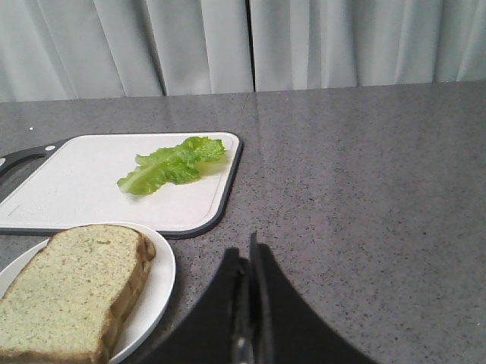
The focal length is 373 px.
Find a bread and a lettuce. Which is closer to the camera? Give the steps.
Bread: pixel (71, 285), depth: about 32.8 cm
Lettuce: pixel (175, 164), depth: about 51.5 cm
Comparison: 32.8 < 51.5
Answer: bread
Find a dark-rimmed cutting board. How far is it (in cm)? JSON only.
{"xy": [91, 190], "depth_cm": 51.2}
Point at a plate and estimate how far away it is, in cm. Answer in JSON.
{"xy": [157, 285], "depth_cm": 35.1}
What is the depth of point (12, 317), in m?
0.307
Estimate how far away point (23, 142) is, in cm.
67.6
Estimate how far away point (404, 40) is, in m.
0.672
